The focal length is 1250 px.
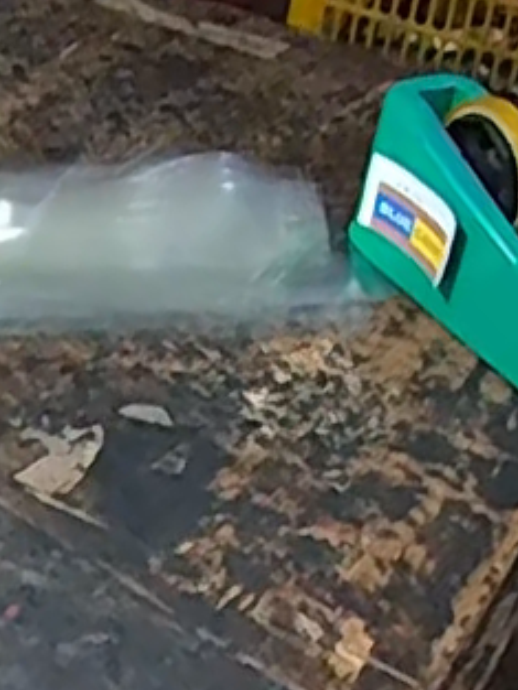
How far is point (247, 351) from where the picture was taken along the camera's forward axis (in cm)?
69.0

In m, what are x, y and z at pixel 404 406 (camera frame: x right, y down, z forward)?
(0.077, 0.033, 0.666)

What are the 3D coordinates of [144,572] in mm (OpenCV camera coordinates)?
(-51, 101, 565)

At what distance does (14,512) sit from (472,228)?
0.958ft

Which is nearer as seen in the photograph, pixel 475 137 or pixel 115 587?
pixel 115 587

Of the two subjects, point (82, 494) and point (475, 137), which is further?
point (475, 137)

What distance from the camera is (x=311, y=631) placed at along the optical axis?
54.6 cm

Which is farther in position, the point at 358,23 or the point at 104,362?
the point at 358,23

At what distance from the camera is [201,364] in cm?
68.3

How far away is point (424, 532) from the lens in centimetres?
59.7

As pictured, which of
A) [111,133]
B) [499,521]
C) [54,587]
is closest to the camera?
[54,587]

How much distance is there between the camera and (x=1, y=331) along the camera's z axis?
0.691 m

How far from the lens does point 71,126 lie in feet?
2.870

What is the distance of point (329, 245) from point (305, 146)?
0.134 meters

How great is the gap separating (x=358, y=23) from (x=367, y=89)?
0.186 metres

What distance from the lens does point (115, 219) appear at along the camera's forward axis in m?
0.773

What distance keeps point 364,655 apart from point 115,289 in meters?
0.284

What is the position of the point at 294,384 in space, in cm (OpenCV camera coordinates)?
(1.9, 2.1, 67.5)

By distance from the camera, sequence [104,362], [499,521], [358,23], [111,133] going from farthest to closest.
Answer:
[358,23]
[111,133]
[104,362]
[499,521]

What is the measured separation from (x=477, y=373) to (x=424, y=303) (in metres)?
0.066

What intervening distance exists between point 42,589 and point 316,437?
0.165 m

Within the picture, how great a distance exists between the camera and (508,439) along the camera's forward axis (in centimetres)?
65.1

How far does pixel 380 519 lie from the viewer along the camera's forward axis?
601mm
